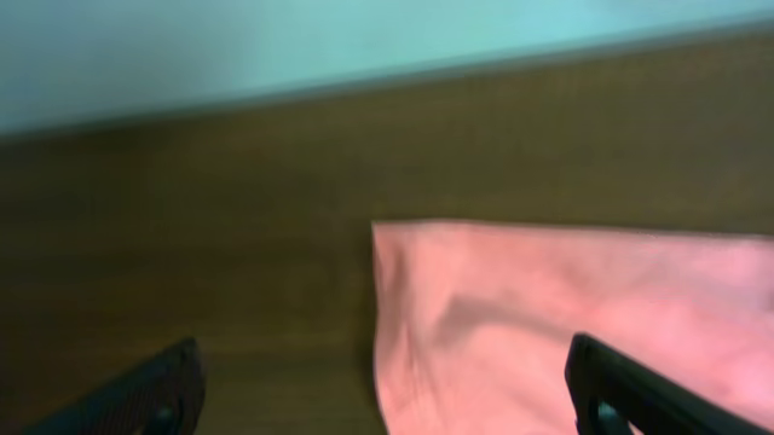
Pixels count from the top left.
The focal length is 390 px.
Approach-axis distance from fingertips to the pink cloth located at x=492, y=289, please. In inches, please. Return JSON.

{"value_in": 3.2}

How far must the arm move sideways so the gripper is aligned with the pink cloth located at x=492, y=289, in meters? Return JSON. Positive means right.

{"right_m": 0.050}

